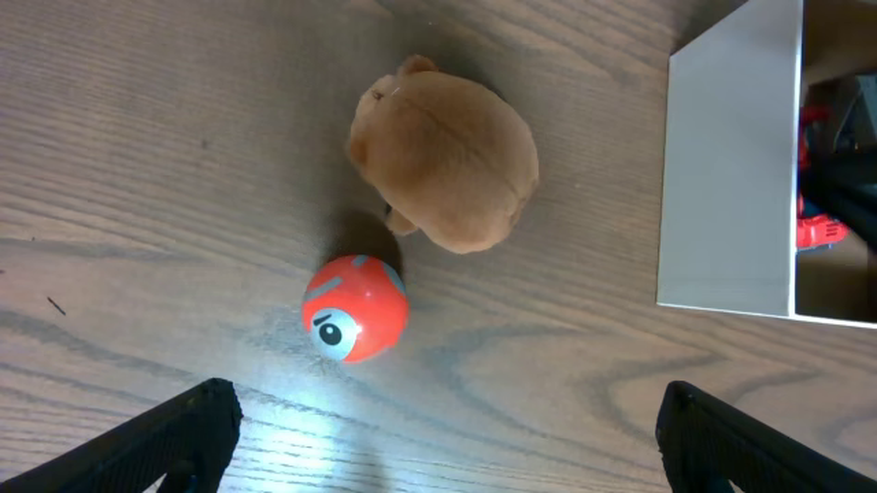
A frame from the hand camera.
At the same range, which of the orange ball or the eye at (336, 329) would return more points to a depth camera?
Answer: the orange ball
If y coordinates were measured upward from the bottom edge of the photo, which of the brown plush toy or the eye would have the smaller y?
Answer: the eye
